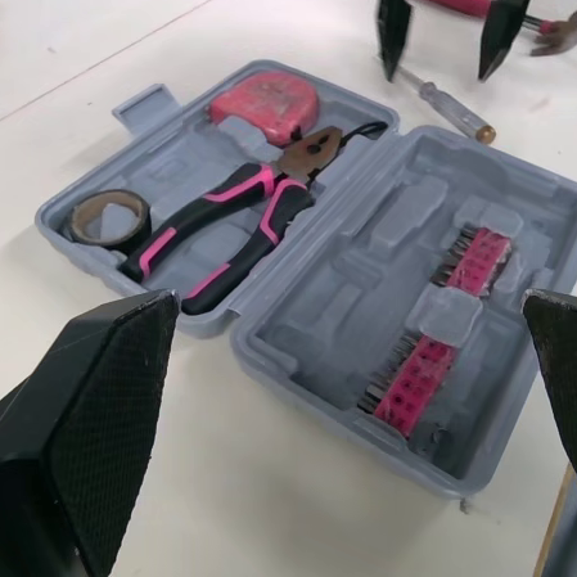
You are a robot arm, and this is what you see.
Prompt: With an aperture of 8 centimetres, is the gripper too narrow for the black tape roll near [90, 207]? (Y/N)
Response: N

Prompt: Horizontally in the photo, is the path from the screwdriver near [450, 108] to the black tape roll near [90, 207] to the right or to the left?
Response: left

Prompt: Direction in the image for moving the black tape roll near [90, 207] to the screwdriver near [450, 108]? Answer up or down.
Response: up

